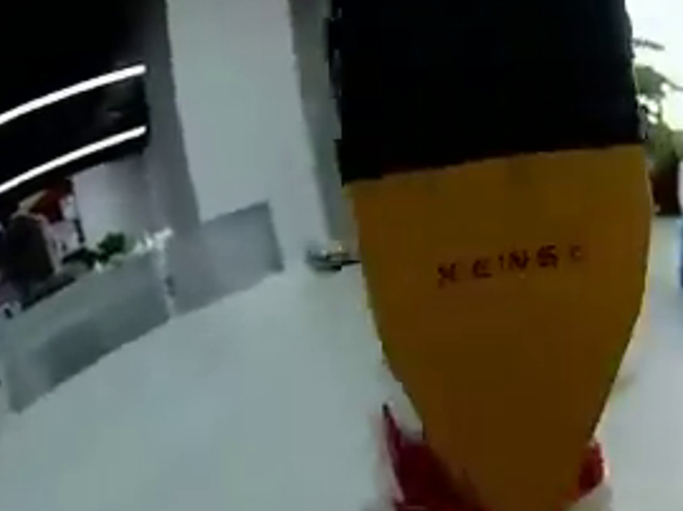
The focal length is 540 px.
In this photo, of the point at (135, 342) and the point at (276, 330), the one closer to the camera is the point at (276, 330).
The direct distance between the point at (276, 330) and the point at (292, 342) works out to 7.8 centimeters.
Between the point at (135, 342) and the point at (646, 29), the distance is 204.9 centimeters.
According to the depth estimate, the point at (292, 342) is 62.8 centimeters from the camera.
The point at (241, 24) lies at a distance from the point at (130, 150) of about 302.2 centimeters.
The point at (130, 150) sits 513.1 centimeters from the camera.
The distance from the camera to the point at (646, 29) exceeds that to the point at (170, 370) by 110.3 centimeters.
